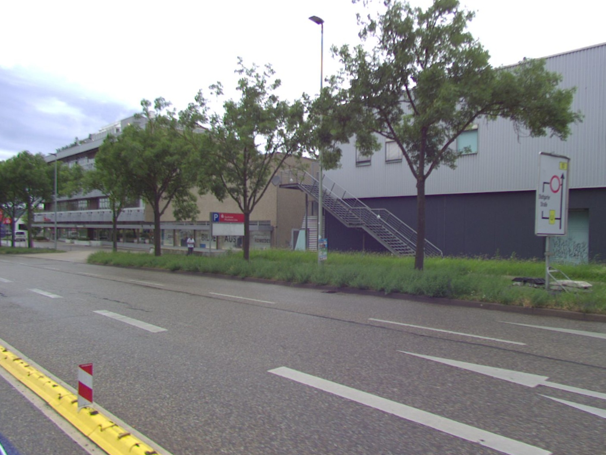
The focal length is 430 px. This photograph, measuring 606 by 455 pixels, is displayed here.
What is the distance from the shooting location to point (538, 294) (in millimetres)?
8953

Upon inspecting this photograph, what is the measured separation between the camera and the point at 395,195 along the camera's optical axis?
29100mm

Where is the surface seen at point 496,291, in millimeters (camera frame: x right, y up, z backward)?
(4630, -1496, -9921)

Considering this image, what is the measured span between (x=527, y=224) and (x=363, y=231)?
10.3 m

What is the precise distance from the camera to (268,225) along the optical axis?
4204cm

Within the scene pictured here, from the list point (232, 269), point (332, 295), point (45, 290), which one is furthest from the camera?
point (232, 269)

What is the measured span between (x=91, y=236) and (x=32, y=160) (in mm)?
31473

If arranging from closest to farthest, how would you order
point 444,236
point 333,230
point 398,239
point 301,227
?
point 444,236 → point 398,239 → point 333,230 → point 301,227

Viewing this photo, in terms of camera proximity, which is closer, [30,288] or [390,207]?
[30,288]

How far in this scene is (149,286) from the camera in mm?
13743

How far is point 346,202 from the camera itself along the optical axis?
32.2 meters

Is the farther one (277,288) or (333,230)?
(333,230)

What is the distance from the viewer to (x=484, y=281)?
10.4 meters

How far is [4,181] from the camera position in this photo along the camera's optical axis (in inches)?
1903

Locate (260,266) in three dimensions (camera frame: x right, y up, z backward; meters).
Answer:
(-1.69, -1.53, -17.47)

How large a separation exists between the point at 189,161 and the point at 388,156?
560 inches

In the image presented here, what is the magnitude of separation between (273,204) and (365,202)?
13.7 m

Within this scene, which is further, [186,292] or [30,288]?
[30,288]

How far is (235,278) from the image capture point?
17.4 m

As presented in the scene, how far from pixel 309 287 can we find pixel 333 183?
64.9ft

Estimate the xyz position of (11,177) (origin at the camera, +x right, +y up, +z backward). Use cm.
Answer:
(-3019, 511, -4750)

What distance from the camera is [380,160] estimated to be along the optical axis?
97.4ft

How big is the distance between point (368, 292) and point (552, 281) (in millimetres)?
4890
